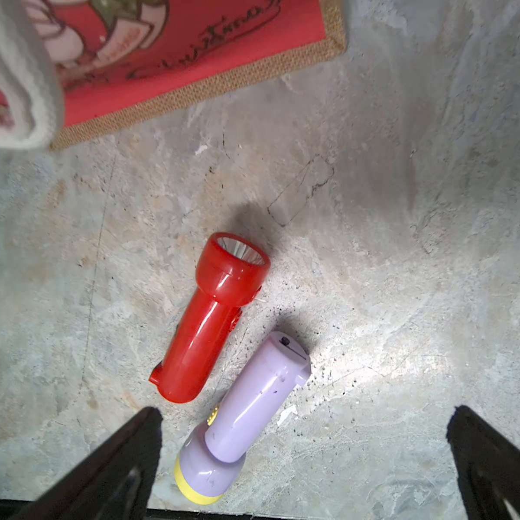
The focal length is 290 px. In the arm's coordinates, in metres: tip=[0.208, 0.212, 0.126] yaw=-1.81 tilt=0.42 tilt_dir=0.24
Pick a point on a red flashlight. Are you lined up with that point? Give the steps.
Red flashlight: at (211, 320)
Going straight down, the gripper lands at: (333, 314)
Gap right in the picture ≈ -0.078 m
Gap up in the picture ≈ 0.002 m
Picture right, in the arm's axes = (cos(yaw), sin(yaw)) = (cos(-1.81), sin(-1.81)) = (-0.237, -0.972)
Picture up, in the arm's axes = (-sin(yaw), cos(yaw)) = (0.972, -0.237)
Move = gap right * picture right + gap up * picture up = -0.078 * (-0.237, -0.972) + 0.002 * (0.972, -0.237) = (0.020, 0.075) m
Goal = tip + move = (0.208, 0.212) + (0.020, 0.075) = (0.228, 0.287) m
Length of the move = sqrt(0.020^2 + 0.075^2) = 0.078 m
Lined up (within 0.02 m)? 0.078 >= 0.02, so no
